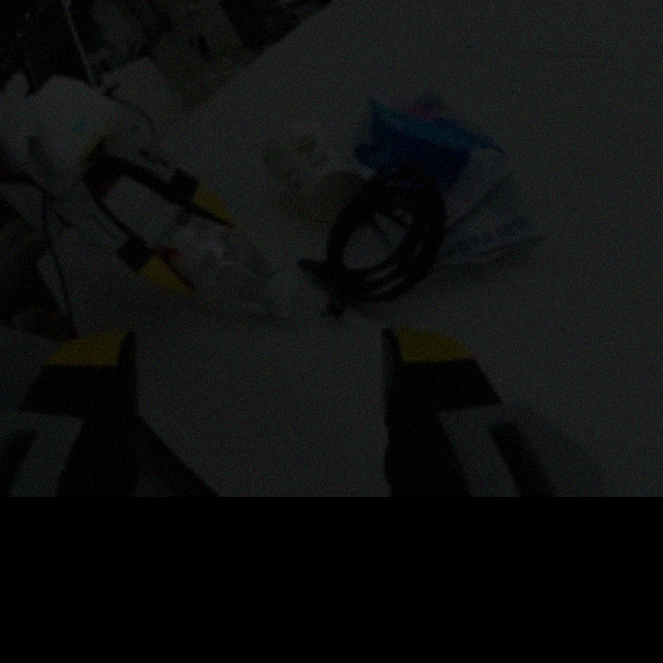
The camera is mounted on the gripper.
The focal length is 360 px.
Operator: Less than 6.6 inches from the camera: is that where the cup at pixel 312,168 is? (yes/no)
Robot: No
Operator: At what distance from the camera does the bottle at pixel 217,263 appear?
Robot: Maybe 9.7 inches.
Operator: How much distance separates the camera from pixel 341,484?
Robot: The depth is 6.8 inches.
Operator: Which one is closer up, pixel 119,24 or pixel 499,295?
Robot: It looks like pixel 499,295 is nearer.
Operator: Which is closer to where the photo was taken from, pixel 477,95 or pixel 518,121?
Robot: Pixel 518,121 is closer to the camera.
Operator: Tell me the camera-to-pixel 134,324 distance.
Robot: That's 11.7 inches.
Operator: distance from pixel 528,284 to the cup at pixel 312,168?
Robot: The distance is about 7.5 inches.
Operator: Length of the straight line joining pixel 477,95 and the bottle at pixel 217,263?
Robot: Best guess: 13.3 inches.
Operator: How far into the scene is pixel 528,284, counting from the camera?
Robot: Roughly 8.6 inches from the viewpoint.
